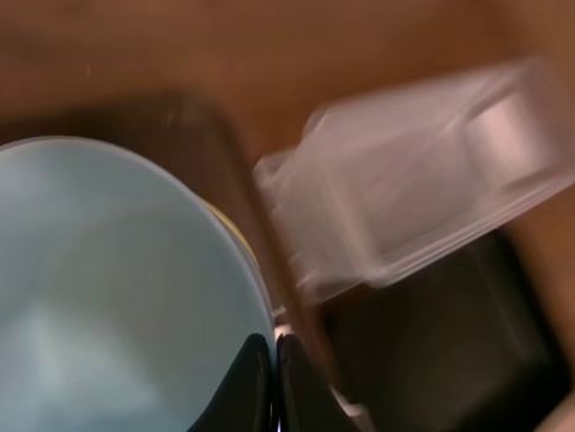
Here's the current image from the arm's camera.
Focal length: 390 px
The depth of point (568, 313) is 513 mm.
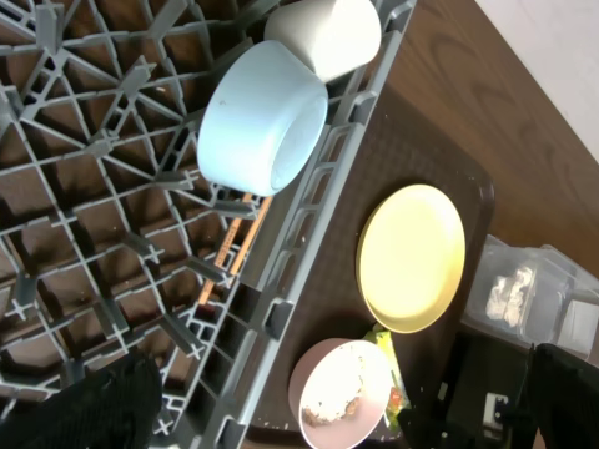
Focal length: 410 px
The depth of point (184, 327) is 346 mm.
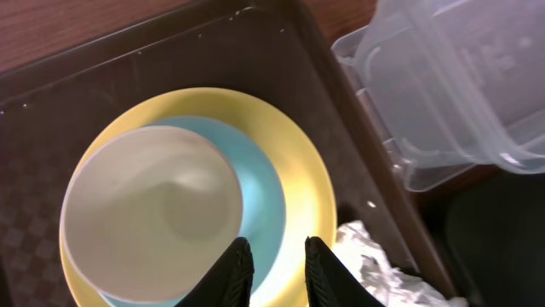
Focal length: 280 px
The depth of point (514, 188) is 214 mm.
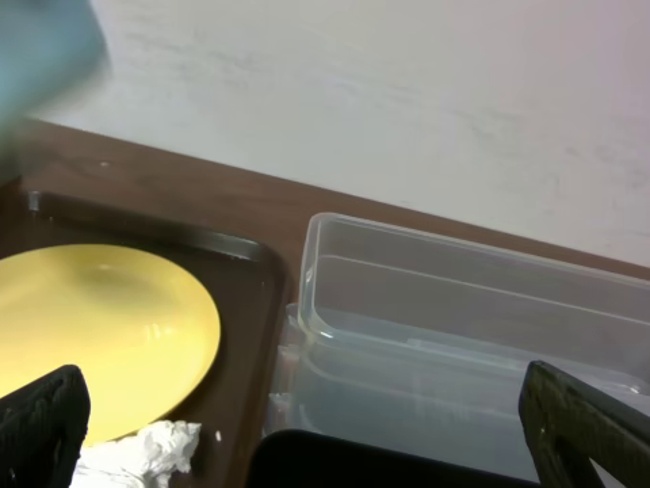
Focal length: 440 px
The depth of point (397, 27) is 511 mm.
